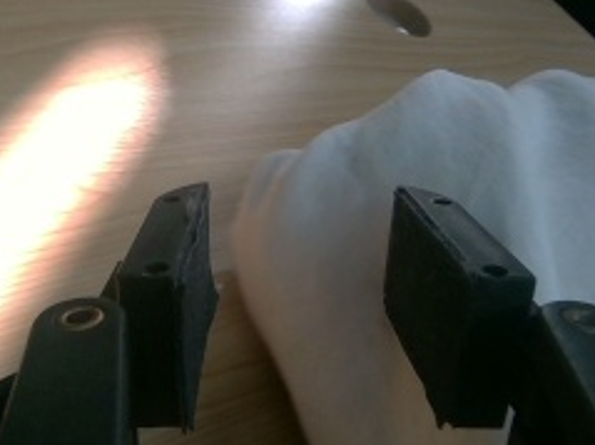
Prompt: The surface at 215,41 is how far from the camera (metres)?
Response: 0.242 metres

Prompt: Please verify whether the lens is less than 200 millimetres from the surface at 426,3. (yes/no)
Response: No

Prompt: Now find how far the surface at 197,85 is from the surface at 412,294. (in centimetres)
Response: 15.2 centimetres

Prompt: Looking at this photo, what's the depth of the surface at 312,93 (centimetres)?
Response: 25.2 centimetres

